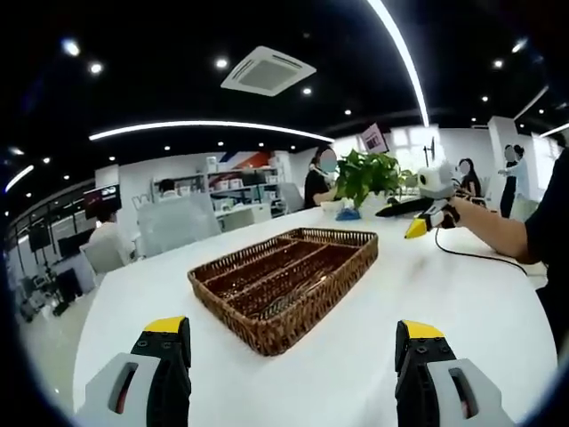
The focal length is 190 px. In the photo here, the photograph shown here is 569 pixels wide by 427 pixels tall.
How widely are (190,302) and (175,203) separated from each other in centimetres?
77.7

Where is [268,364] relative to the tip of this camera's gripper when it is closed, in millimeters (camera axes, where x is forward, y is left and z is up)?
(34, 24, -92)

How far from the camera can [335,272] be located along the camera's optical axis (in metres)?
0.249

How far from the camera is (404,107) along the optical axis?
121.28 inches

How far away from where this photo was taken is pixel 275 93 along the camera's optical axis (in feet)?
7.275

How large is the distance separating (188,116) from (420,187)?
3745 mm

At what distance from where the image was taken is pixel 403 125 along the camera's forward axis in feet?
12.100

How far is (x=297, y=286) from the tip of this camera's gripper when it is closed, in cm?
18.9

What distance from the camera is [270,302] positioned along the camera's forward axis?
26.8 centimetres

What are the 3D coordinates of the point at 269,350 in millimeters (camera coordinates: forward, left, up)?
(169, 26, -131)

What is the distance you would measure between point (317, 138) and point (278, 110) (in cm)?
190.4

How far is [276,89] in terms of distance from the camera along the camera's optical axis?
6.874 ft

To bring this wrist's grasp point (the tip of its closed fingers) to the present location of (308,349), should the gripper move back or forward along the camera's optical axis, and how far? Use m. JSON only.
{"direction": "forward", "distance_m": 0.052}

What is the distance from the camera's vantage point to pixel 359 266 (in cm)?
31.0

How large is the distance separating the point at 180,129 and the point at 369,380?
14.996ft

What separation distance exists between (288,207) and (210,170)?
3001 millimetres

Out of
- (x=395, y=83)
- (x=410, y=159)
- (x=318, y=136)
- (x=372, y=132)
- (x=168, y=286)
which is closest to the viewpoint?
(x=168, y=286)

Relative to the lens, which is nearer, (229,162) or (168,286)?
(168,286)

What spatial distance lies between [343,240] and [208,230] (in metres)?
0.787

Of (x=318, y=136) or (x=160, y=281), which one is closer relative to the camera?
(x=160, y=281)

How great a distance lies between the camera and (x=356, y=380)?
12.1cm

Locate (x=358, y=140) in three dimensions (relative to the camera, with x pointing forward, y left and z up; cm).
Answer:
(468.3, -182.3, 247.8)

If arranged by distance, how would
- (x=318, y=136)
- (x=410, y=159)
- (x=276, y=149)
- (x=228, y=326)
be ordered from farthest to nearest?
1. (x=276, y=149)
2. (x=318, y=136)
3. (x=410, y=159)
4. (x=228, y=326)

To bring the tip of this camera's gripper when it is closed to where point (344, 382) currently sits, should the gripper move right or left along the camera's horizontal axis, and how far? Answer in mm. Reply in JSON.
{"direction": "right", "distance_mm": 48}

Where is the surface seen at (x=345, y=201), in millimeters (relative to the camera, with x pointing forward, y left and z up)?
(887, -249, 132)

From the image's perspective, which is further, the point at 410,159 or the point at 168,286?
the point at 410,159

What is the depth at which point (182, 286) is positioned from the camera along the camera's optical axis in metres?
0.374
